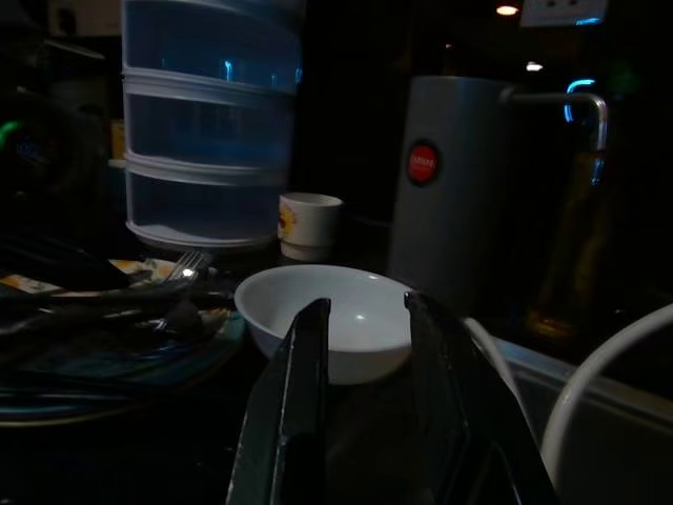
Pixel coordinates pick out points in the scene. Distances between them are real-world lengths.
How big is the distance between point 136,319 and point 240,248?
27.3cm

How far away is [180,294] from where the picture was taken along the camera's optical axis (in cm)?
32.5

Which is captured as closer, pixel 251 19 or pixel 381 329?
pixel 381 329

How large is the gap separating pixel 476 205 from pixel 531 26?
220 millimetres

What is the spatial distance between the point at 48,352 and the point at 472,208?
36.7cm

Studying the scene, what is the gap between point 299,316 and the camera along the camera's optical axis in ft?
0.313

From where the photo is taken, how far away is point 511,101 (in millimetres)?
372

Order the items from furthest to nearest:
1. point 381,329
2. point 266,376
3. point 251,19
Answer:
point 251,19
point 381,329
point 266,376

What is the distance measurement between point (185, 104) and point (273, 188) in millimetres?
158

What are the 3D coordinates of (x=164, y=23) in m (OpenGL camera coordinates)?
(-0.200, 0.253, -0.489)

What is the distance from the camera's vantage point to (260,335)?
0.963 ft

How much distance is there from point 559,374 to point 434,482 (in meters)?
0.341

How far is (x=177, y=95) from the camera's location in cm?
48.7

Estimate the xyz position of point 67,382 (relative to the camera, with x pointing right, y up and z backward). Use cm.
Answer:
(-15.0, -7.9, -23.2)

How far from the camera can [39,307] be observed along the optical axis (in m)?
0.279

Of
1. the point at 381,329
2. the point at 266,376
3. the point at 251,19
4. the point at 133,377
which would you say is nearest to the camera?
the point at 266,376

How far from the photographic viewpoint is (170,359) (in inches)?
10.92

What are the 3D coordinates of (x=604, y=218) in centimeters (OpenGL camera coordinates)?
(26.5, 2.2, -41.1)

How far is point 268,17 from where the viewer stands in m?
0.505

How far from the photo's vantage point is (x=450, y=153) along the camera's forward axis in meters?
0.402

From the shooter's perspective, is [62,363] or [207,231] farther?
[207,231]

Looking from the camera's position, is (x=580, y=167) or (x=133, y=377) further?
(x=580, y=167)

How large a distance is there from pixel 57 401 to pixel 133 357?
0.053m
